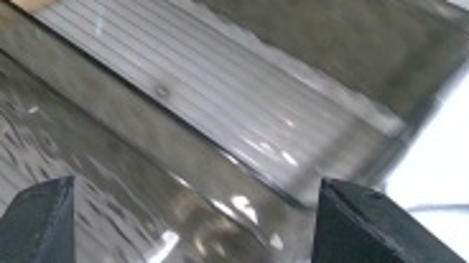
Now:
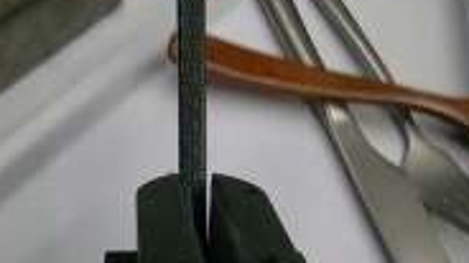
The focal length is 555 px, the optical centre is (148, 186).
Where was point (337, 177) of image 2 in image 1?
out of view
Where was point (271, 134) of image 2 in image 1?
out of view
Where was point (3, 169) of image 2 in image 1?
out of view
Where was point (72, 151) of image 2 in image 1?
out of view
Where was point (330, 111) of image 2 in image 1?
out of view
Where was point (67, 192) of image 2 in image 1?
out of view
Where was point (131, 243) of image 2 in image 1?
out of view
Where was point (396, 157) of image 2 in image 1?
out of view
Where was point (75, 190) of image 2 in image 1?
out of view
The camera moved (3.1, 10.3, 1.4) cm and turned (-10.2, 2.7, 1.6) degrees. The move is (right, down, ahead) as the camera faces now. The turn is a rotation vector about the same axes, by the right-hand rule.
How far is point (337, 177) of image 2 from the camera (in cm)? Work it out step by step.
Match in image 1: out of view, so can't triangulate
Estimated depth ≈ 19.9 cm
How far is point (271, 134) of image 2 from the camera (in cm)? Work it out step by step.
Match in image 1: out of view, so can't triangulate
Estimated depth ≈ 20.6 cm
